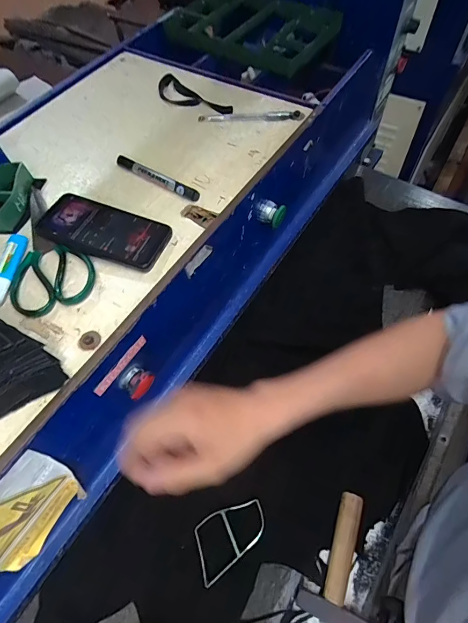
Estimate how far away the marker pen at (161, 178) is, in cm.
51.4
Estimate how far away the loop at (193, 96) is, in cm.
60.4
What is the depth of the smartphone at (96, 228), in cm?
45.8
